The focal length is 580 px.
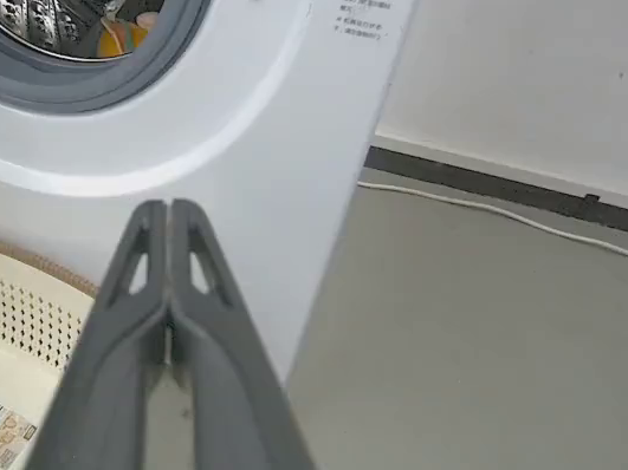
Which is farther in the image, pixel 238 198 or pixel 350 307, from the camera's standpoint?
pixel 350 307

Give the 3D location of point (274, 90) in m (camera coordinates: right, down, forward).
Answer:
(-0.027, -0.104, 0.417)

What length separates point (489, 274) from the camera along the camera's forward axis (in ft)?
3.12

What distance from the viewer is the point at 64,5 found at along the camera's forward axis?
76.2cm

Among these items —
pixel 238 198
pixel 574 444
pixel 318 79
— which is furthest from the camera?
pixel 574 444

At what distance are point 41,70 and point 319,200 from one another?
30.3 centimetres

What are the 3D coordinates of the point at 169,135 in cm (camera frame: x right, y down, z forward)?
(-12.0, -8.4, 47.6)

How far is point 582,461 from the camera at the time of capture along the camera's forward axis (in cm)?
75.0

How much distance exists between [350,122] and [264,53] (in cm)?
7.9

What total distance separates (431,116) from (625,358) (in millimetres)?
430

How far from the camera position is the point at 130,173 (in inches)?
19.84

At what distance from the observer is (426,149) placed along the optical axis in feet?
3.46

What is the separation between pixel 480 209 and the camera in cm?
107.2

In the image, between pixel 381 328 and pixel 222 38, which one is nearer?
pixel 222 38

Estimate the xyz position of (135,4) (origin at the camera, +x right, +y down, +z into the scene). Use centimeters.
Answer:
(-25.5, -34.1, 79.7)

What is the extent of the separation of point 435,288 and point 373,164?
27.7 cm

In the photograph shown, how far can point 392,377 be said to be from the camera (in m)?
0.77

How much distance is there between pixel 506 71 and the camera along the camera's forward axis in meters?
0.95

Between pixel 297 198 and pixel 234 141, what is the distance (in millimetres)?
69

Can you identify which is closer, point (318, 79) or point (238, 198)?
point (318, 79)

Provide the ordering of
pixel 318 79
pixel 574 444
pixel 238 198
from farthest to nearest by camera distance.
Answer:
pixel 574 444 → pixel 238 198 → pixel 318 79

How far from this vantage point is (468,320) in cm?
87.2

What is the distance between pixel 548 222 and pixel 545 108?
19.4 centimetres
